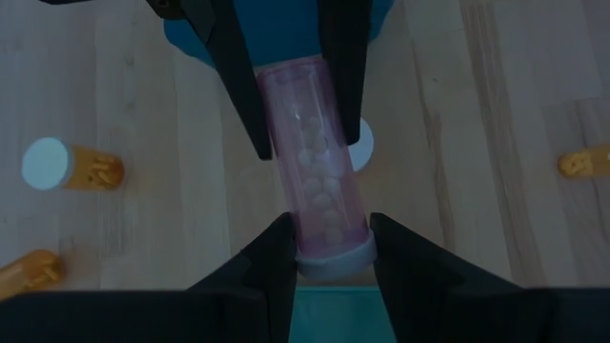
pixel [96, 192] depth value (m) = 0.315
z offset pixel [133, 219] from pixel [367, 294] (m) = 0.047
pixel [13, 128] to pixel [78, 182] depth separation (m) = 0.074
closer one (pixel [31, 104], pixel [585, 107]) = pixel [585, 107]
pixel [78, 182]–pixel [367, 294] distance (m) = 0.267
